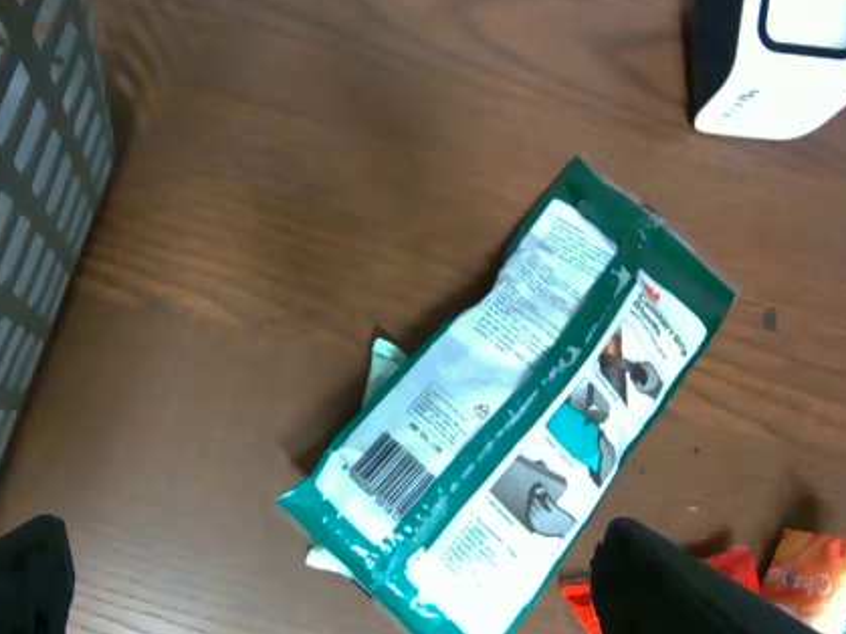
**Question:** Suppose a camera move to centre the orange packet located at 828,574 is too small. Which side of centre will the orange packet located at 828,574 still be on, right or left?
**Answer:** Right

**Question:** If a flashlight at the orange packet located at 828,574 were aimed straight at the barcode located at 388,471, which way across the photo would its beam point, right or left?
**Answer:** Left

